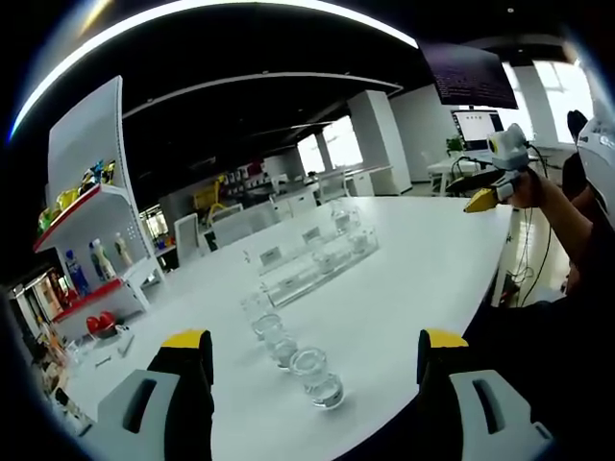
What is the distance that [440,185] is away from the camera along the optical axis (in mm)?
2129

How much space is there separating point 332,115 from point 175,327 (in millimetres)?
5954

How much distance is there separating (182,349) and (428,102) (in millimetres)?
5586

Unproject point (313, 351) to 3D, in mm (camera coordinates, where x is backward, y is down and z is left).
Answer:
(-182, 119, 0)

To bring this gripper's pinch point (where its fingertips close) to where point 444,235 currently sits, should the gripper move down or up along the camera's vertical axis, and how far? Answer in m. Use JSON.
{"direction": "up", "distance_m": 0.047}

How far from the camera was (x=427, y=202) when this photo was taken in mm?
837

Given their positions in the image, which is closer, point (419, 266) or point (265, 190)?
point (419, 266)

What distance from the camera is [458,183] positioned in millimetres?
309

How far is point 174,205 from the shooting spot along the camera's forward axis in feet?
16.272

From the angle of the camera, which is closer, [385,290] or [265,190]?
[385,290]

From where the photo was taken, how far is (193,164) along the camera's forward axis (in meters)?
5.030

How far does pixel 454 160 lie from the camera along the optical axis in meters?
2.036

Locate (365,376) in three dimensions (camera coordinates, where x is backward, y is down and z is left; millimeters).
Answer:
(-216, 188, -69)

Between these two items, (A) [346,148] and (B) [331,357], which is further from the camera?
(A) [346,148]

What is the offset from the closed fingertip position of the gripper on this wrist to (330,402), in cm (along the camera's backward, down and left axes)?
(-4.8, 14.1, -2.1)

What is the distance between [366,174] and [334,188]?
0.777 m

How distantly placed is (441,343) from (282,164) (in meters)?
5.908

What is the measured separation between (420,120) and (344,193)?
3.284m

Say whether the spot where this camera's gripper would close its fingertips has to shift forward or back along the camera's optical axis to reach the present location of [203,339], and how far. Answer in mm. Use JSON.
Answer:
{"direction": "back", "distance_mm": 37}

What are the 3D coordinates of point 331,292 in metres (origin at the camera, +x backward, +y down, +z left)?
(-0.436, 0.128, -0.038)

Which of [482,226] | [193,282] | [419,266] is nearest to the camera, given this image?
[419,266]

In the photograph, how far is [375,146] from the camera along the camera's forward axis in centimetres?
415.5

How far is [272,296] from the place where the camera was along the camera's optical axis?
436 mm

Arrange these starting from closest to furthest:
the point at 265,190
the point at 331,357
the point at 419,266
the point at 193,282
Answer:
the point at 331,357, the point at 419,266, the point at 193,282, the point at 265,190

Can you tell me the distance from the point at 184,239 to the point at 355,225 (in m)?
1.388

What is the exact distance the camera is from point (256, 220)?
4.357 ft

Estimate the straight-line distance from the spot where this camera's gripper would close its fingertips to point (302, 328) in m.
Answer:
0.256
